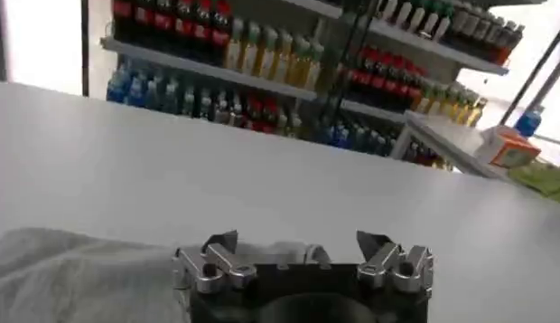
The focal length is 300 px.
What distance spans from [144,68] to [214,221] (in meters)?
1.255

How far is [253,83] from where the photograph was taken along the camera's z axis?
1.286 metres

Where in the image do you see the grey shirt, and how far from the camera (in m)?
[72,280], 0.238 m

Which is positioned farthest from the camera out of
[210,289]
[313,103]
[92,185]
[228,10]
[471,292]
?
[313,103]

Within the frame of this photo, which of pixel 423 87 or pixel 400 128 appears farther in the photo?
pixel 400 128

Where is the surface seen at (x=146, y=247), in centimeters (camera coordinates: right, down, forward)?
(-12.9, 8.3, 28.6)

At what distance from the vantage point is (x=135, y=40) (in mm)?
1151

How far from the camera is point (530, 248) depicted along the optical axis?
1.728ft

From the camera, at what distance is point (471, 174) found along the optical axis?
3.290 feet

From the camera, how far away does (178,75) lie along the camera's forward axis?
1399 mm

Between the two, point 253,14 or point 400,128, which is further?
point 400,128

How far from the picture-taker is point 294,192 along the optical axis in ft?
1.477

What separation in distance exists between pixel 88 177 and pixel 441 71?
79.11 inches

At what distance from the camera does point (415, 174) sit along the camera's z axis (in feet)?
2.193

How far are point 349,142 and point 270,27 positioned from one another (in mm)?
669

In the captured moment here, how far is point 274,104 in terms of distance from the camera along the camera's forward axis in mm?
1444

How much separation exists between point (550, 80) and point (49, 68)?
3.619 meters

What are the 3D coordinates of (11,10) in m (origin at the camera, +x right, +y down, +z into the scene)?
(-1.367, -0.767, 1.526)
